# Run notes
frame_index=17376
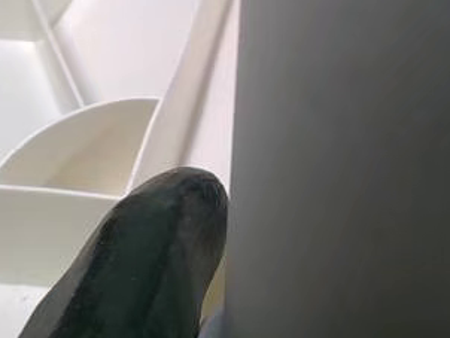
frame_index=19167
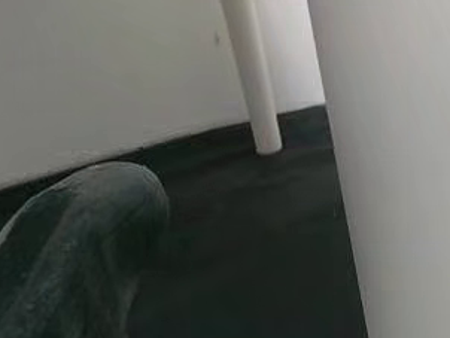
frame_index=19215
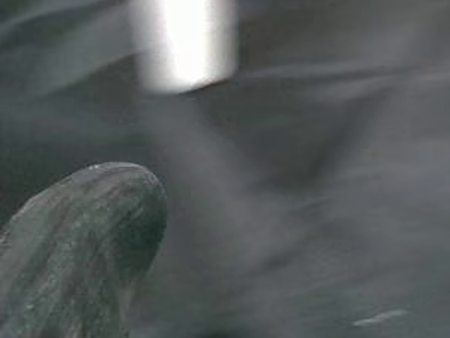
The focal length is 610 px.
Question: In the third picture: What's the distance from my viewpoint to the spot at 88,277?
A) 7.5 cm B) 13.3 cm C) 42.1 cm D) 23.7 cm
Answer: A) 7.5 cm

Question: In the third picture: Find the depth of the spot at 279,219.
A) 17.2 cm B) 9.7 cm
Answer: A) 17.2 cm

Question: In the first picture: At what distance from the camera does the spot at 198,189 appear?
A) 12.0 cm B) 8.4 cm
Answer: B) 8.4 cm

